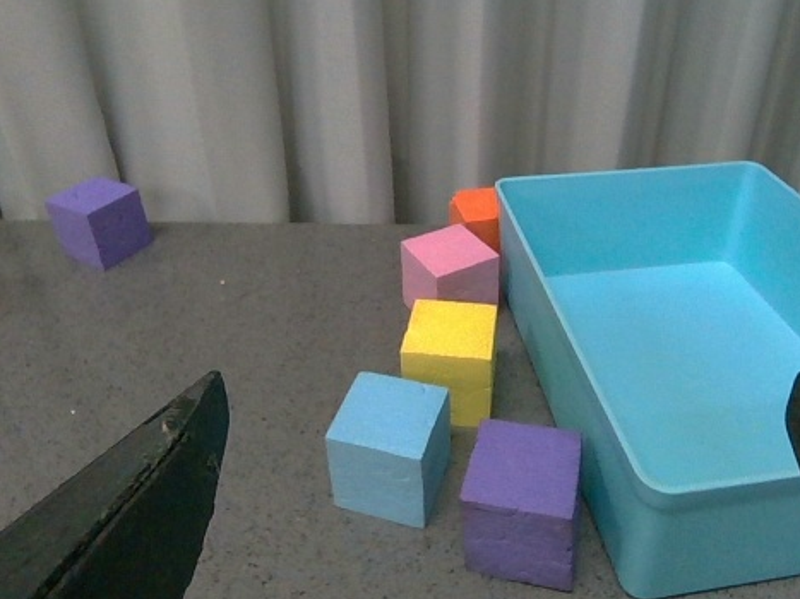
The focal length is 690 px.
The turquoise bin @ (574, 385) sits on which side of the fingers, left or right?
Right
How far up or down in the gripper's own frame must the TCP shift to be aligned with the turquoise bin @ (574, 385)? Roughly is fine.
Down by 0.21 m
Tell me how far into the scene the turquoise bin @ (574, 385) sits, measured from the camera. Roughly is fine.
About 0.40 m
